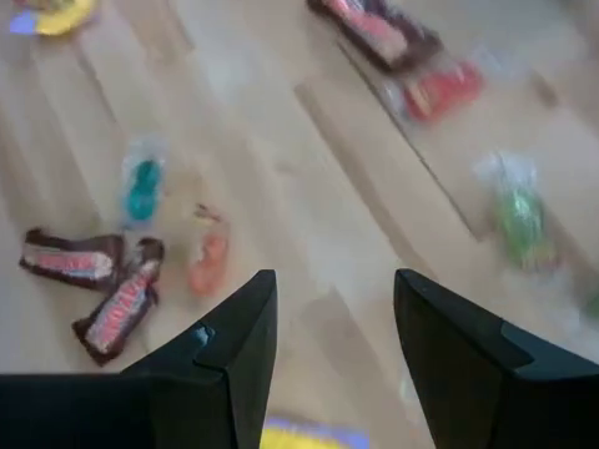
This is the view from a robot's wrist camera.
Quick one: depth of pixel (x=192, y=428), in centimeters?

I'd say 4.3 centimeters.

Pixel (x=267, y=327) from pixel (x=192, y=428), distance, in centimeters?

Just about 4.1 centimeters.

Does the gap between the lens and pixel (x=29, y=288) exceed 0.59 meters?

no

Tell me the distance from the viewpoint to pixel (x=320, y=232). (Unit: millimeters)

It's 266 millimeters away.

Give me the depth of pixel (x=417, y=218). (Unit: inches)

About 9.8 inches.

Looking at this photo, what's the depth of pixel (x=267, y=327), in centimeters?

8.4 centimeters, roughly.

